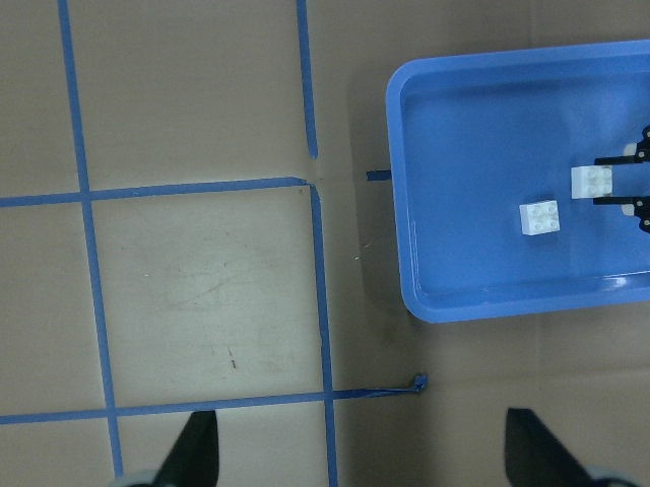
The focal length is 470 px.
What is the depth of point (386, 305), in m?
0.518
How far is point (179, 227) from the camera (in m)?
0.501
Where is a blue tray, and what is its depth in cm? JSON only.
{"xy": [491, 131], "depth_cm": 49.9}
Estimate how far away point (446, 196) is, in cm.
50.6
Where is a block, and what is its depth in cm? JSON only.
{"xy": [540, 218], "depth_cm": 49.1}
